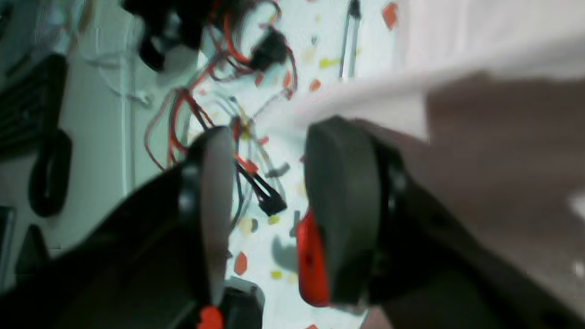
From the lens, the point at (342, 327) is about 7.5 inches away.
The distance from the camera to the point at (341, 109) is 8.7 inches.
The Euclidean distance from the point at (40, 115) to the point at (349, 72) measures 20.0 inches.
The point at (305, 36) is more remote from the camera than the point at (570, 279) by 5.0 inches.
In camera coordinates, the point at (349, 72) has a depth of 8.9 inches.
Seen from the camera, the point at (40, 115) lies at a depth of 22.4 inches.
The point at (372, 223) is at a depth of 3.4 inches.
